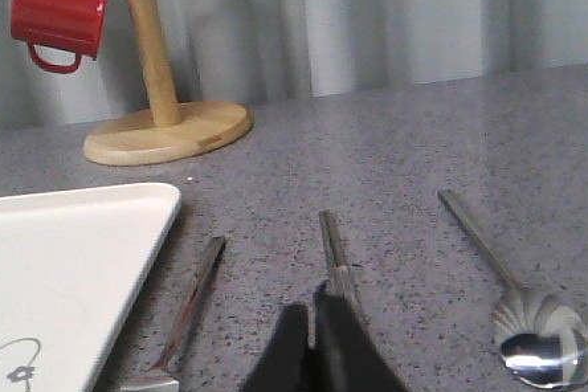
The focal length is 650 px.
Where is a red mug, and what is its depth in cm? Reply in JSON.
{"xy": [57, 0], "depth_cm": 49.9}
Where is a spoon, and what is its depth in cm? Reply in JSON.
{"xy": [542, 337], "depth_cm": 25.9}
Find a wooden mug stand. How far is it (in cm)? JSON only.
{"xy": [171, 131], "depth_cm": 56.5}
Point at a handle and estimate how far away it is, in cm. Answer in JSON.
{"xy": [200, 284], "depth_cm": 33.8}
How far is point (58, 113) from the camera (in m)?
0.695
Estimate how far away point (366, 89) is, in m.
0.662
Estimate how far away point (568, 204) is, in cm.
37.6
